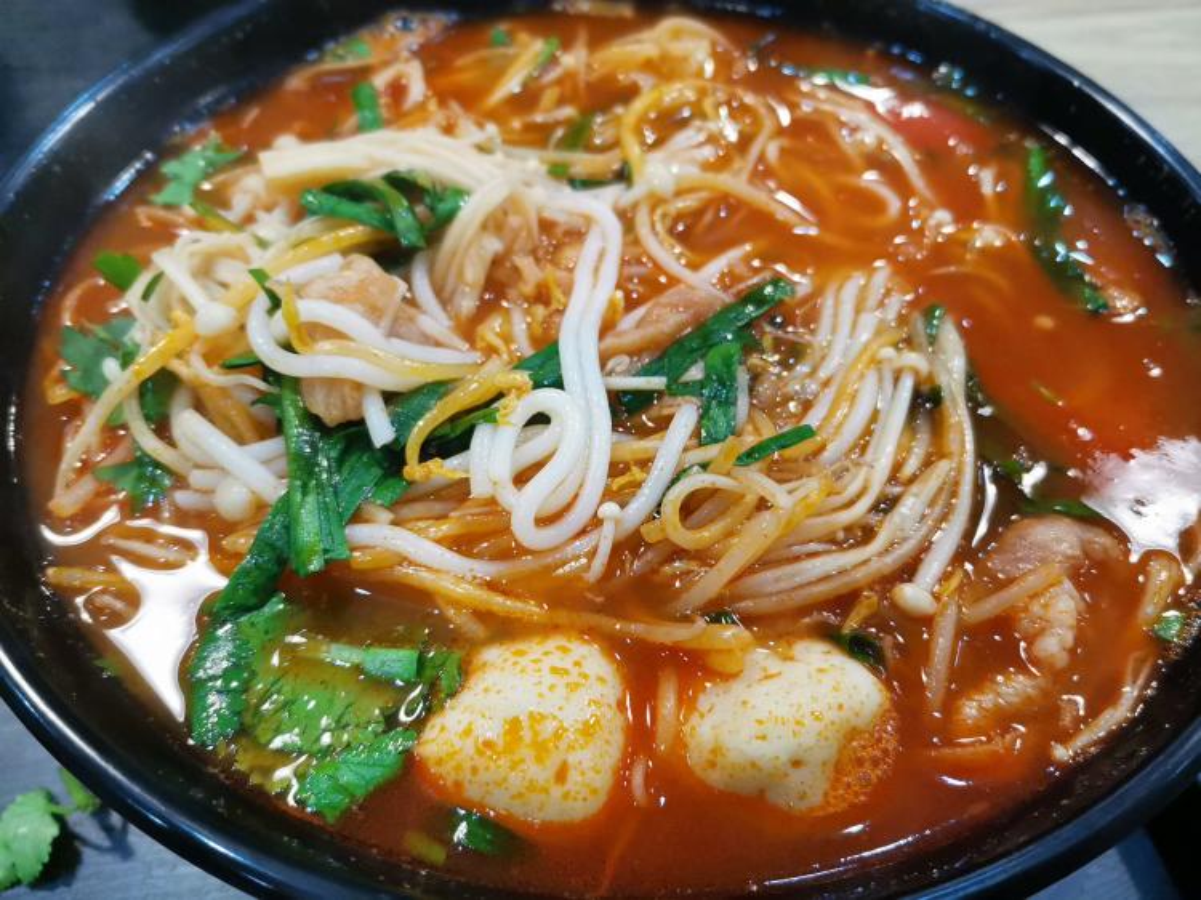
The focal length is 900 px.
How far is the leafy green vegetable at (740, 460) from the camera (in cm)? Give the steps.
Opposite edges: (672, 484), (814, 429)
True size ≈ 2.6 cm
Apparent size = √((814 − 672)² + (484 − 429)²) = 152 px
Depth = focal length × true size / apparent size = 900 × 2.6 / 152 = 15.4 cm
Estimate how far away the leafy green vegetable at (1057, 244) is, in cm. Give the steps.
Opposite edges: (1028, 141), (1096, 315)
True size ≈ 4.4 cm
Apparent size = √((1096 − 1028)² + (315 − 141)²) = 187 px
Depth = focal length × true size / apparent size = 900 × 4.4 / 187 = 21.2 cm
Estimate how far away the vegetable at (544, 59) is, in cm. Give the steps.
Opposite edges: (549, 37), (537, 76)
True size ≈ 1.1 cm
Apparent size = √((549 − 537)² + (76 − 37)²) = 41 px
Depth = focal length × true size / apparent size = 900 × 1.1 / 41 = 24.1 cm
